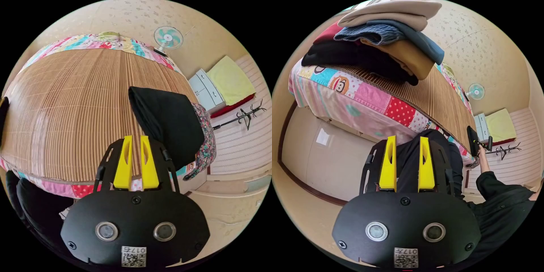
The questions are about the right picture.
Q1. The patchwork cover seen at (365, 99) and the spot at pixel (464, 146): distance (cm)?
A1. 92.6

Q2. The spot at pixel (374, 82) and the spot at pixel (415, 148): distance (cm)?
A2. 34.7

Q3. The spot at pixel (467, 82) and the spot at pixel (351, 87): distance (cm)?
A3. 251.5

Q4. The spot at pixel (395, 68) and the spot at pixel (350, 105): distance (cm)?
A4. 23.6

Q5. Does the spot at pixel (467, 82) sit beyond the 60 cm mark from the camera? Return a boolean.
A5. true

